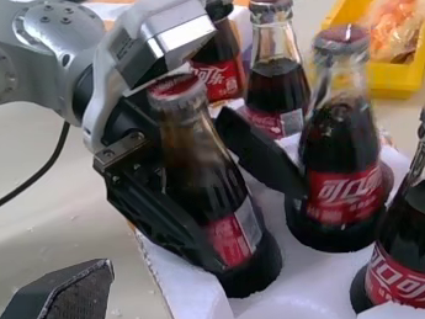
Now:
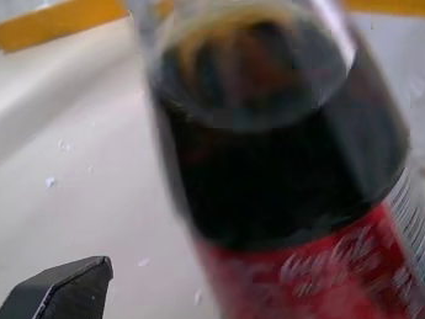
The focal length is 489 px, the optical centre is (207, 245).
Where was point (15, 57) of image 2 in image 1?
hidden
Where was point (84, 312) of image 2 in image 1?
on the gripper
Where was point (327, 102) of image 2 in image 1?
moved
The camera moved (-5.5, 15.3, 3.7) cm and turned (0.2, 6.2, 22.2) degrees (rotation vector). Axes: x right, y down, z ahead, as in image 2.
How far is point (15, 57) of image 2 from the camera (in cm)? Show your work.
In image 1: hidden, so can't triangulate
Depth by eye ≈ 57.9 cm
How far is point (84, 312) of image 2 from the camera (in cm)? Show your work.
In image 1: it moves with the camera, so can't triangulate
Depth by eye ≈ 8.6 cm
